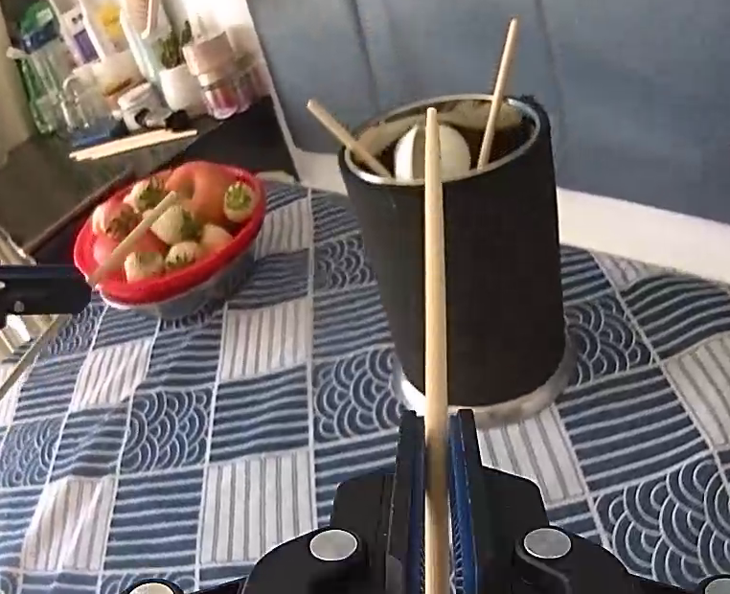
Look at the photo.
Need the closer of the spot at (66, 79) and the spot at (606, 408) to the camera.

the spot at (606, 408)

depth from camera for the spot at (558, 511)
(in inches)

11.0in

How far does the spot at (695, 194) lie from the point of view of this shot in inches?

15.8in

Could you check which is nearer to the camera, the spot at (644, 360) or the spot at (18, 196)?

the spot at (644, 360)

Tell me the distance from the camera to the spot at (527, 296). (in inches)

11.6in

